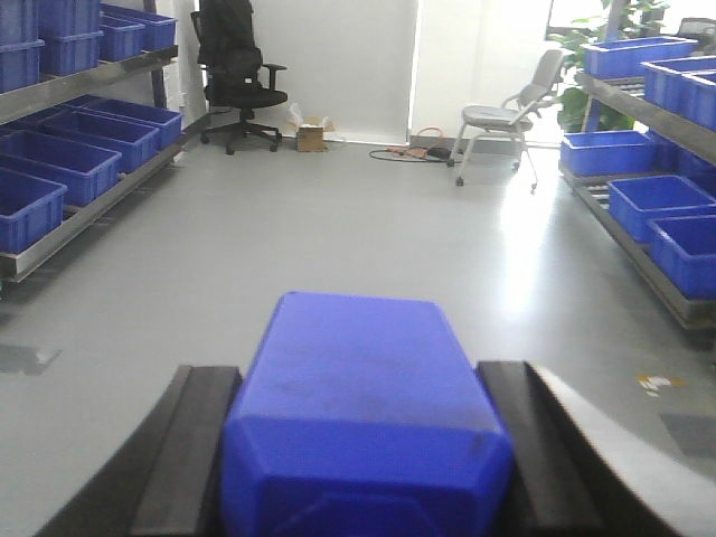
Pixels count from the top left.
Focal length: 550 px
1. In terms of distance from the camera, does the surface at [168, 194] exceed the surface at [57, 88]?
Yes
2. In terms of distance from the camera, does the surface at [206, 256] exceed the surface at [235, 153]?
No
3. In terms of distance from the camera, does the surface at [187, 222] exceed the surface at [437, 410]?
Yes
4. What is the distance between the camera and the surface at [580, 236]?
293 centimeters
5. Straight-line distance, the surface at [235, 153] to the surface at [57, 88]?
196 centimeters
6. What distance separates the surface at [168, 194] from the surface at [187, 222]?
46 centimeters
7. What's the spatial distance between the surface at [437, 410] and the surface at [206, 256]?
254 centimeters
